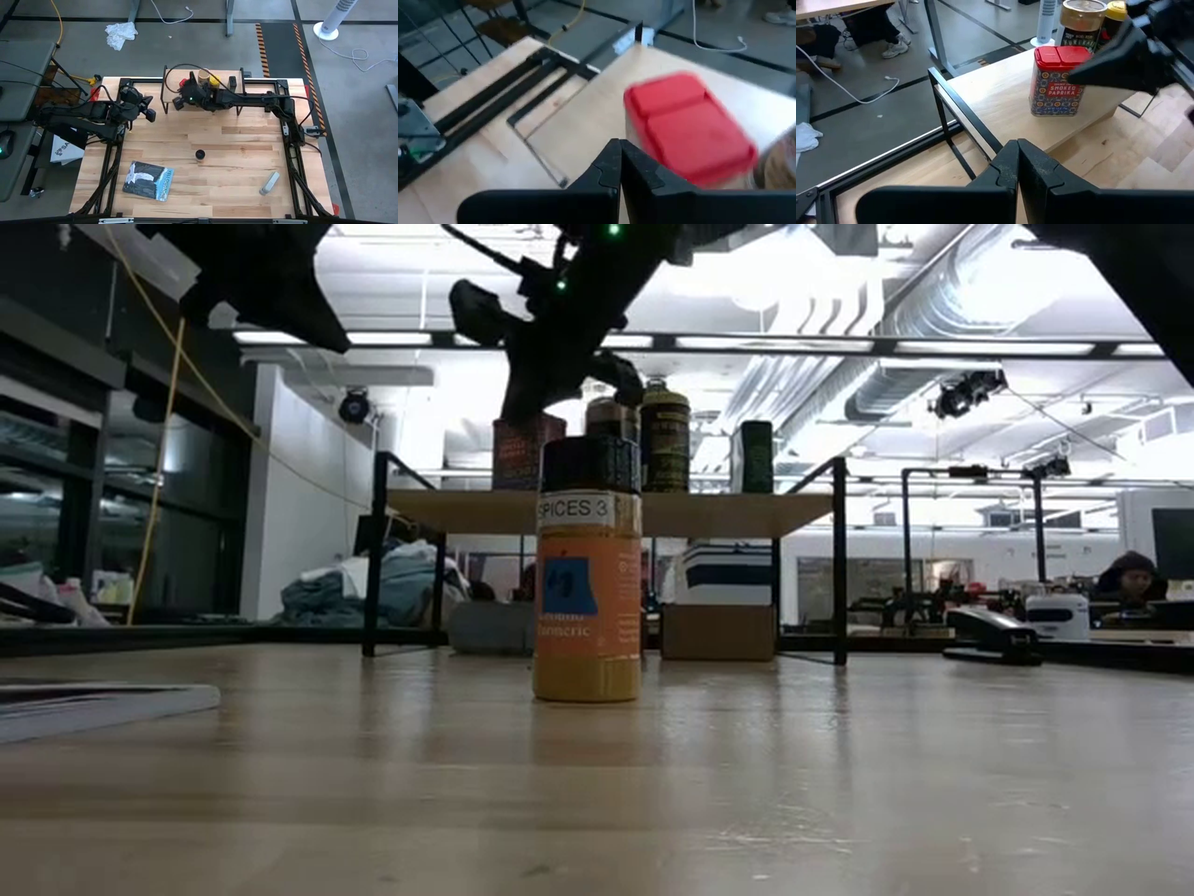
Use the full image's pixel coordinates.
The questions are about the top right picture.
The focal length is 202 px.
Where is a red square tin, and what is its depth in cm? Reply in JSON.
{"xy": [1058, 80], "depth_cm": 23.4}
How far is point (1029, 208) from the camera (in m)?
0.081
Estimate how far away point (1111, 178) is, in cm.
36.4
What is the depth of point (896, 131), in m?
1.467
